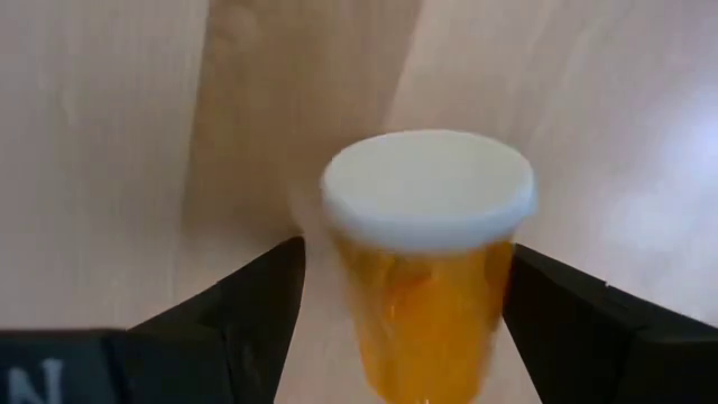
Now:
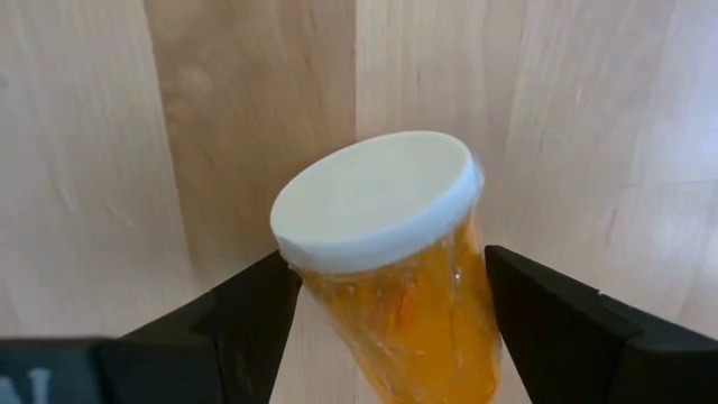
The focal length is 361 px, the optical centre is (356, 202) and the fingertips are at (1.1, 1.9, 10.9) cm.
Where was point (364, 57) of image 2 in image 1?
[416, 55]
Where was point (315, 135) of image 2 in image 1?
[349, 116]
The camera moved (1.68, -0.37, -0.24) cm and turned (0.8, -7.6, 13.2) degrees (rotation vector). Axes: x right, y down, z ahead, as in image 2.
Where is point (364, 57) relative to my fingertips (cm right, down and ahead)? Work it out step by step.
Same point in image 1: (416, 55)
Lens distortion: small
With the camera's turn undone = (416, 55) rotated by (-0.8, 7.6, -13.2) degrees = (430, 42)
Shift in x = 430 - 364 = 66 px
Pixels from centre = 430 - 356 = 74 px
Depth = (focal length * move right - pixels from centre * move ahead) / shift = (361 * 1.68 - 74 * (-0.24)) / 66 = (606.48 - (-17.76)) / 66 = 624.24 / 66 = 9.5 cm
Right of the camera = (x - centre x) * depth / focal length = (364 - 356) * 9.5 / 361 = 0.2 cm
Down from the camera = (y - centre y) * depth / focal length = (57 - 202) * 9.5 / 361 = -3.8 cm
From the fingertips = (right, down, depth) - fingertips = (0.2, -3.8, 9.5) - (1.1, 1.9, 10.9) = (-0.9, -5.7, -1.4) cm
Between the fingers? no
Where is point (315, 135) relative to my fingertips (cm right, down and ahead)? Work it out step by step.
Same point in image 1: (349, 116)
Lens distortion: small
With the camera's turn undone = (349, 116) rotated by (-0.8, 7.6, -13.2) degrees = (378, 119)
Shift in x = 378 - 315 = 63 px
Pixels from centre = 378 - 356 = 22 px
Depth = (focal length * move right - pixels from centre * move ahead) / shift = (361 * 1.68 - 22 * (-0.24)) / 63 = (606.48 - (-5.28)) / 63 = 611.76 / 63 = 9.7 cm
Right of the camera = (x - centre x) * depth / focal length = (315 - 356) * 9.7 / 361 = -1.1 cm
Down from the camera = (y - centre y) * depth / focal length = (135 - 202) * 9.7 / 361 = -1.8 cm
From the fingertips = (right, down, depth) - fingertips = (-1.1, -1.8, 9.7) - (1.1, 1.9, 10.9) = (-2.2, -3.7, -1.2) cm
Between the fingers? no
